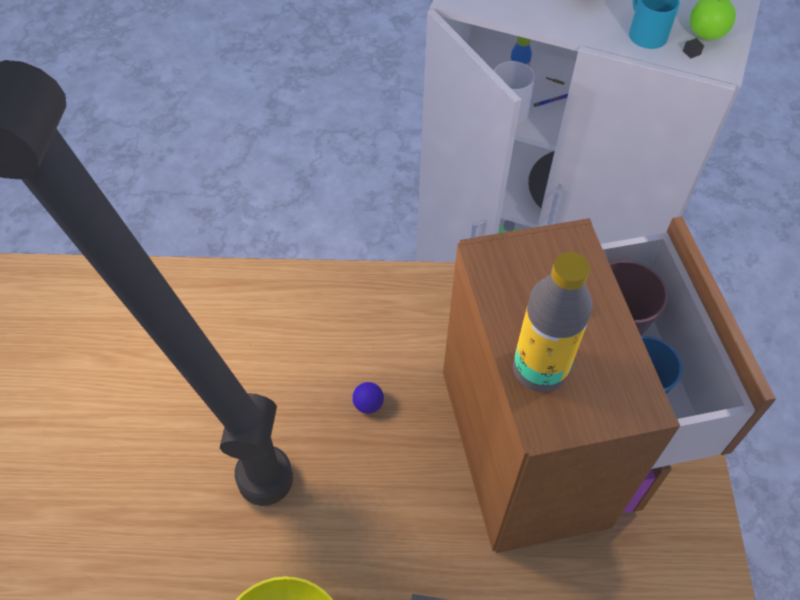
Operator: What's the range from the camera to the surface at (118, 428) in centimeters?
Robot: Maybe 113.6 cm.
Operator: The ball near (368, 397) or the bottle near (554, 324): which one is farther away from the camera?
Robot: The ball, by depth.
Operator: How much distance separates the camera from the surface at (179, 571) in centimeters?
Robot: Maybe 103.2 cm.
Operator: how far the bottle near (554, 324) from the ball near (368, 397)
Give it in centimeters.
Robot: I'd say 43.6 cm.
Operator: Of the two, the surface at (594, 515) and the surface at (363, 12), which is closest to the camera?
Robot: The surface at (594, 515) is closest.
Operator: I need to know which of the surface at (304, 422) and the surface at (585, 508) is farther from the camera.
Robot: It's the surface at (304, 422).
